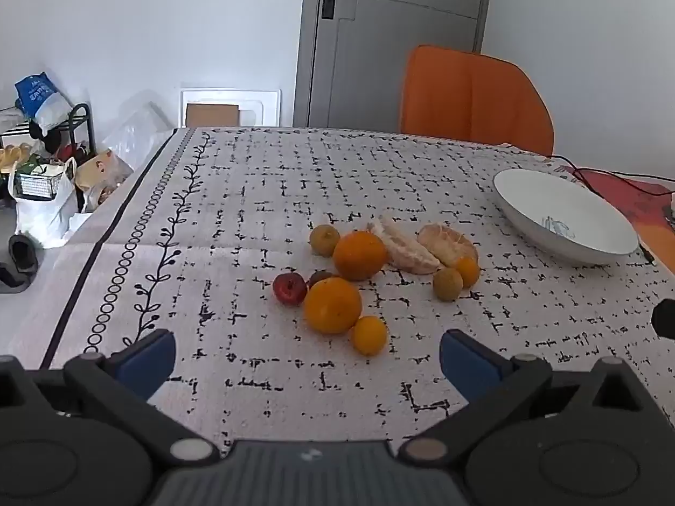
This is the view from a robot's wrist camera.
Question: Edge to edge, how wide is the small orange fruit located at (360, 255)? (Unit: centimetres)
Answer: 4.2 centimetres.

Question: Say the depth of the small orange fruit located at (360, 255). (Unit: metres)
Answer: 0.309 metres.

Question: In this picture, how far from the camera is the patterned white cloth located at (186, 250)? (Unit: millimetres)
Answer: 334 millimetres.

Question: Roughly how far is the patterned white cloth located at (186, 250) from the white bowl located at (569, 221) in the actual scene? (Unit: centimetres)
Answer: 46.5 centimetres.

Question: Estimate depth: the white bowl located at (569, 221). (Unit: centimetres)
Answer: 45.0 centimetres.

